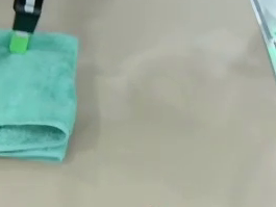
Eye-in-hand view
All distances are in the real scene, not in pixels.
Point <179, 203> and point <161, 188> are 2.9 cm apart.
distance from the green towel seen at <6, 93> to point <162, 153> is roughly 21.0 cm
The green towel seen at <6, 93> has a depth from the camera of 44.6 cm.
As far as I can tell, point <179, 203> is 45.1 cm from the camera.
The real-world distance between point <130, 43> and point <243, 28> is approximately 21.0 cm.
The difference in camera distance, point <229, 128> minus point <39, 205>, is 10.5 cm.
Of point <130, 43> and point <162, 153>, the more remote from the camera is point <130, 43>.
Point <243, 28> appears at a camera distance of 63.7 cm.
